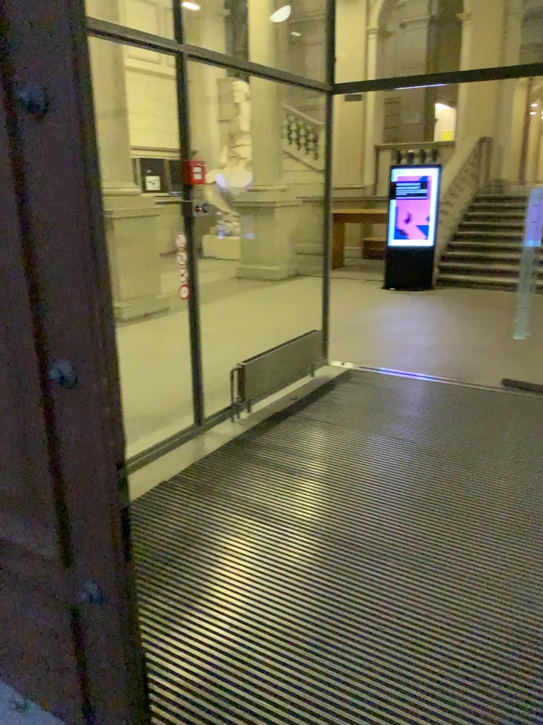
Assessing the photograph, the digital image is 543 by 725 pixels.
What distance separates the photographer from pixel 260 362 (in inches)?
177

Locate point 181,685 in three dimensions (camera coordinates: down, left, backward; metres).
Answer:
(1.09, 0.30, -1.99)

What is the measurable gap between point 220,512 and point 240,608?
73 centimetres

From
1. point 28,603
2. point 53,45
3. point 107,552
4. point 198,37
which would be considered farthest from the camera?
point 198,37

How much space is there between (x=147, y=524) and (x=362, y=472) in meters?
1.24

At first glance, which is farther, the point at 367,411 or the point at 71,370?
the point at 367,411

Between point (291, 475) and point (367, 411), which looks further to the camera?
point (367, 411)

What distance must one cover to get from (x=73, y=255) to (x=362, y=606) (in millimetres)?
1837

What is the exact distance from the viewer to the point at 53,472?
4.49ft

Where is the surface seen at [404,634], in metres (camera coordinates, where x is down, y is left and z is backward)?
(1.02, -0.49, -2.19)

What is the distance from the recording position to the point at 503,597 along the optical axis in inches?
93.7

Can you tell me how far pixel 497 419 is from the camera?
4.15 m

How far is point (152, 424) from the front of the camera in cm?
411

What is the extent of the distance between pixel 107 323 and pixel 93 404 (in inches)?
6.9

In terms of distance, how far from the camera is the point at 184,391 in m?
4.72

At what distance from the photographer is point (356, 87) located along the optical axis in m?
4.78

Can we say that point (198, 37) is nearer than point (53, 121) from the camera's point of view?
No

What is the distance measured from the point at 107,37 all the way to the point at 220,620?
278 centimetres

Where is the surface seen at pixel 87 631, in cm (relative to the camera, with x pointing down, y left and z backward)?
(66, 44, -144)

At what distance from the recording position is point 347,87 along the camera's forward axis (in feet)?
15.7

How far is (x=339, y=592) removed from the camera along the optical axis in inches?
95.6

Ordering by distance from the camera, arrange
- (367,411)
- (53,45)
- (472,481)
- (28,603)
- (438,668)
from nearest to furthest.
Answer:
1. (53,45)
2. (28,603)
3. (438,668)
4. (472,481)
5. (367,411)

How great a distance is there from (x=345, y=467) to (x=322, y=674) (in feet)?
5.12
